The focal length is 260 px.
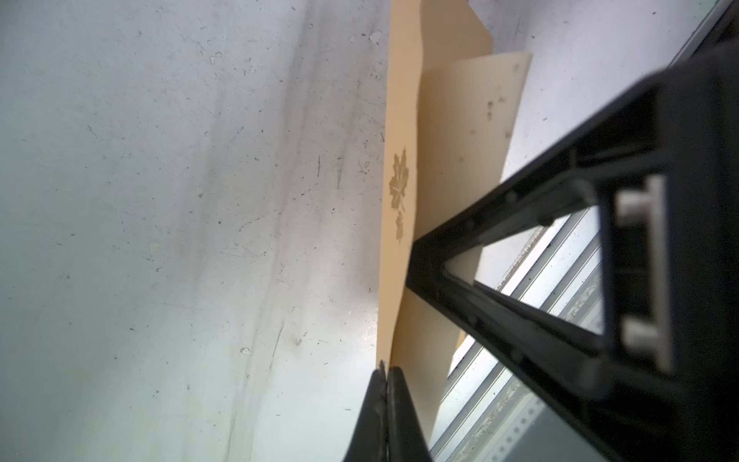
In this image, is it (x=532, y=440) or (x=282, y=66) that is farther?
(x=532, y=440)

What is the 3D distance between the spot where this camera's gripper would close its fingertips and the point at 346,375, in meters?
0.128

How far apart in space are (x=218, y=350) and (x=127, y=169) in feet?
0.425

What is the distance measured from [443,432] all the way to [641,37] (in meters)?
0.335

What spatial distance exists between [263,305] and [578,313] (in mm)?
262

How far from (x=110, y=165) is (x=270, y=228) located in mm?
103

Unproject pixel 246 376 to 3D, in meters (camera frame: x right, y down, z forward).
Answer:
(-0.099, 0.104, 0.197)

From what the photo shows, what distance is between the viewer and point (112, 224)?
0.556 ft

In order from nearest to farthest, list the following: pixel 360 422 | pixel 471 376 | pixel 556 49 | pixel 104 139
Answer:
1. pixel 360 422
2. pixel 104 139
3. pixel 556 49
4. pixel 471 376

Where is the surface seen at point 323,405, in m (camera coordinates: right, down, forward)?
(-0.043, 0.132, 0.208)

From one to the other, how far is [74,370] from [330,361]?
0.580 ft

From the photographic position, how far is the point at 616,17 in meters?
0.189

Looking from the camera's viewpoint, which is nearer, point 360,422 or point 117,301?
point 360,422

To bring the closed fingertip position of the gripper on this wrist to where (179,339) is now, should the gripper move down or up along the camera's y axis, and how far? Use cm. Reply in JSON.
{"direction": "down", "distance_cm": 2.3}

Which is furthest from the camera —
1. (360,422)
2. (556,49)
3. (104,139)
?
(556,49)

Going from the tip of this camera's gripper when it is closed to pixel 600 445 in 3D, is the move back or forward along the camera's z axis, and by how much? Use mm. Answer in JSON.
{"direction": "back", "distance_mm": 46}

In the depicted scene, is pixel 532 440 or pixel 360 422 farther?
pixel 532 440

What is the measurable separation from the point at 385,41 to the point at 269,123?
93 mm

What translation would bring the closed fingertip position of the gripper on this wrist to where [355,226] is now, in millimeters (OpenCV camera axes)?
(-16, -53, 95)

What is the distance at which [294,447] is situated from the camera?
0.691ft

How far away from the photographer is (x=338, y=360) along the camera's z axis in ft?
0.670

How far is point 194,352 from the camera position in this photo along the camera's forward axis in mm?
189

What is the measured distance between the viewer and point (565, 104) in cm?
19.5

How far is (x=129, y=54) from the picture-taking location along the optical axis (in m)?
0.156

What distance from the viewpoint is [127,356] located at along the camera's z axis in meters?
0.183

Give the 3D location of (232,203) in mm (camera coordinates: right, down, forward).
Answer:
(-98, -18, 177)

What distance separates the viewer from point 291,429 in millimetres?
208
